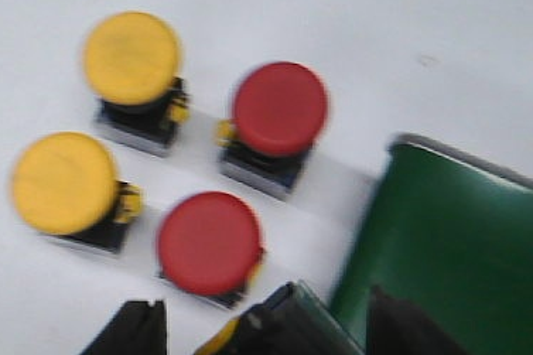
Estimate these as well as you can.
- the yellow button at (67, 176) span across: 36 mm
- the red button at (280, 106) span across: 36 mm
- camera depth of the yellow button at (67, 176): 248 mm
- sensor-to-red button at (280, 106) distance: 260 mm
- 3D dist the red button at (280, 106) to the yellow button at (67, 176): 82 mm
